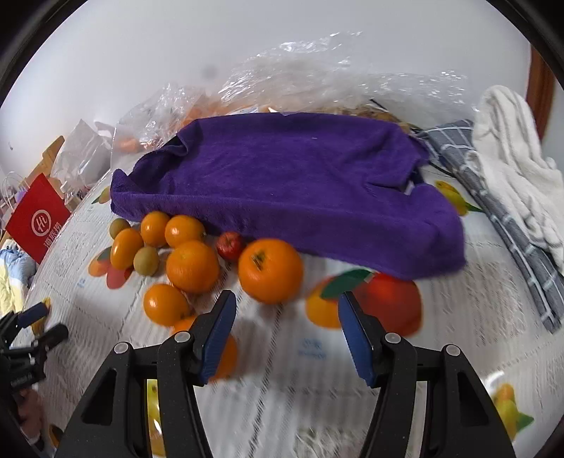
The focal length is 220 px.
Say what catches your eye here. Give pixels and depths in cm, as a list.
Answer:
- large orange [270,270]: 12.3 cm
- small red fruit [231,244]: 15.5 cm

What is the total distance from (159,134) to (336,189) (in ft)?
1.084

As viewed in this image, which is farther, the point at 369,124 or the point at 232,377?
the point at 369,124

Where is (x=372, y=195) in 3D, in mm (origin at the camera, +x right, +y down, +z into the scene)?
(81, -42, 190)

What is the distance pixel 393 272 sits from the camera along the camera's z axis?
0.144 metres

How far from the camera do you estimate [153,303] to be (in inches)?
4.70

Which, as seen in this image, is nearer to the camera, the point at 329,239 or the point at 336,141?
the point at 329,239

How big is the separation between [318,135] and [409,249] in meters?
0.215

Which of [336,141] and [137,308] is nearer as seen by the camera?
[137,308]

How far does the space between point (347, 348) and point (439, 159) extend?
0.284 m

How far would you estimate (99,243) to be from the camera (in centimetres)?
19.7

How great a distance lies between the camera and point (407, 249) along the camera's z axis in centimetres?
13.3

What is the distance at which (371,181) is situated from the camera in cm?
20.1

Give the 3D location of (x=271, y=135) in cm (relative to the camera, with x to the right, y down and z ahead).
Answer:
(-2.2, -15.4, 29.5)

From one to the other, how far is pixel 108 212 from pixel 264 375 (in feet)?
0.980

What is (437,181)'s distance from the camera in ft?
0.711

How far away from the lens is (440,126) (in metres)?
0.235

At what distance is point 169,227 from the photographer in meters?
0.162
